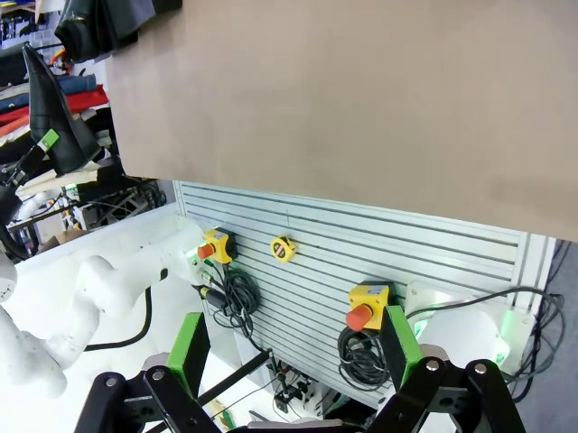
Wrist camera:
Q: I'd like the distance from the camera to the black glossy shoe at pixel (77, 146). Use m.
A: Around 0.481 m.
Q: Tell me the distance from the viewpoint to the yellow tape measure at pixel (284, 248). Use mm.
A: Around 751 mm.
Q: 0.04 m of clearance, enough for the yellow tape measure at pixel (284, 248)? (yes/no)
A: No.
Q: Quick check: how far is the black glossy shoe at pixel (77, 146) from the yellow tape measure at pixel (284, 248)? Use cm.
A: Around 48.9 cm.
